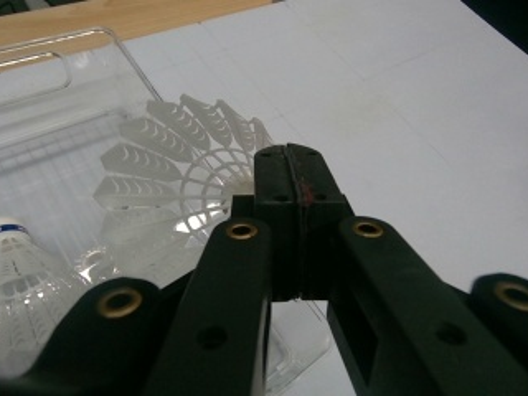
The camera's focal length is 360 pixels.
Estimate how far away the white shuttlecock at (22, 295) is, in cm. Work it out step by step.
Actual size ≈ 6.3 cm
Opposite edges: (4, 357), (37, 246)
Apparent size = √((37 - 4)² + (357 - 246)²) = 116 px
Depth = focal length · actual size / apparent size = 360 · 6.3 / 116 = 19.6 cm
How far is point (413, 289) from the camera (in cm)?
6.2
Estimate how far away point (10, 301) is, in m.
0.20
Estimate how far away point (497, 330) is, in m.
0.06
